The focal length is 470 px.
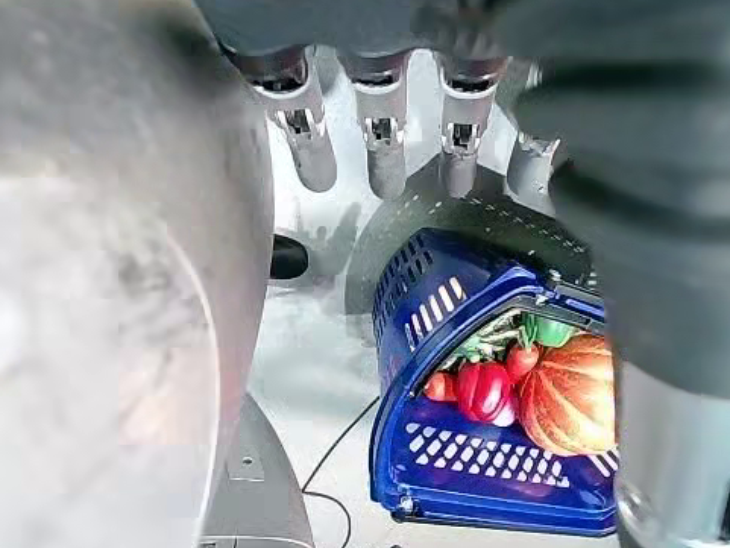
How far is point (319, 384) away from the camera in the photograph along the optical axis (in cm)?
84.8

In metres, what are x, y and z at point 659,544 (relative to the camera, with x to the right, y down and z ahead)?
(0.043, 0.040, 0.064)

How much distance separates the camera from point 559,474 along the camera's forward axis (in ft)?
2.264

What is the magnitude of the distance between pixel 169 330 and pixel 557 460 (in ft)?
2.442

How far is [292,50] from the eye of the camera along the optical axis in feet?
0.282

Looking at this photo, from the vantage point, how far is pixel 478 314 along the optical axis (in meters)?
0.468

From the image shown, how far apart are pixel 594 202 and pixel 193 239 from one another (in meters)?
0.094

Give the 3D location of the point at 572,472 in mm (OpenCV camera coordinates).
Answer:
(331, 318, 710)

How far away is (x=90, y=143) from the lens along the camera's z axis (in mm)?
100

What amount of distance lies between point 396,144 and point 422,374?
0.351 m

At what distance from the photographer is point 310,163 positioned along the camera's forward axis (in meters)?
0.171

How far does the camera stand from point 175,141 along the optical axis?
117mm

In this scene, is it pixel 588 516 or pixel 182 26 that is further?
pixel 588 516

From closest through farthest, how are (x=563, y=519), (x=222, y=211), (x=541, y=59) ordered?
(x=541, y=59)
(x=222, y=211)
(x=563, y=519)

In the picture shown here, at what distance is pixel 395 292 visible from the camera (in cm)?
66.5

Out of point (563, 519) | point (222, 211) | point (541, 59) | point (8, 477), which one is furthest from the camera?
point (563, 519)

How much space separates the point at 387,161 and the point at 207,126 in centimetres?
8.2

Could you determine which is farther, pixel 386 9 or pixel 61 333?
pixel 61 333

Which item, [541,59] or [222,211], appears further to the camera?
[222,211]

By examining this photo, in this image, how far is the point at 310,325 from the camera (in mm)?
793

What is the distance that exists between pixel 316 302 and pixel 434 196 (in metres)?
0.253

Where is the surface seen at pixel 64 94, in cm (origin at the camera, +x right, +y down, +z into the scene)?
(-5.5, -3.3, 9.8)

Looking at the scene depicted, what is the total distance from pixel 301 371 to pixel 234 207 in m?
0.730
